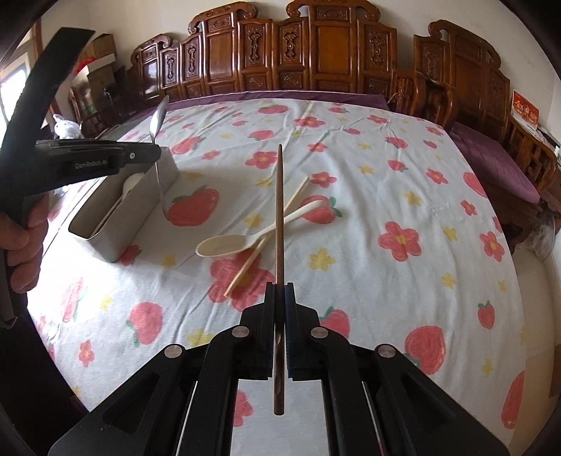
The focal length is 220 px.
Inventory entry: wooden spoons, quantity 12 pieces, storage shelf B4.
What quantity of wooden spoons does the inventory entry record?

12 pieces.

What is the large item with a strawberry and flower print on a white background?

It is a tablecloth.

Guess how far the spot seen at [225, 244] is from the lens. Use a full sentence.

The spot seen at [225, 244] sits 226 mm from the camera.

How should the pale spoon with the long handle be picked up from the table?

Gently, by its handle.

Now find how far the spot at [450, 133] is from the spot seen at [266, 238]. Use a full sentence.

The estimated distance from the spot at [450, 133] to the spot seen at [266, 238] is 837 mm.

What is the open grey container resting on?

The table with the patterned cloth.

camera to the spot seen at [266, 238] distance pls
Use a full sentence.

The distance between the lens and the spot seen at [266, 238] is 233 mm.

